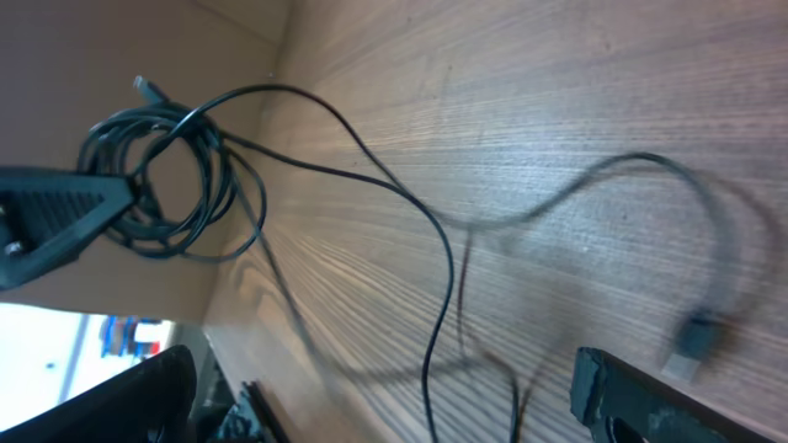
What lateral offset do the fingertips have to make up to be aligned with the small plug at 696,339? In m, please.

0.139 to the right

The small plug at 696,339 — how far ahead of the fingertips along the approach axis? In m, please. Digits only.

0.070

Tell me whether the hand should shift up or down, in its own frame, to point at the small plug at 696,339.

down

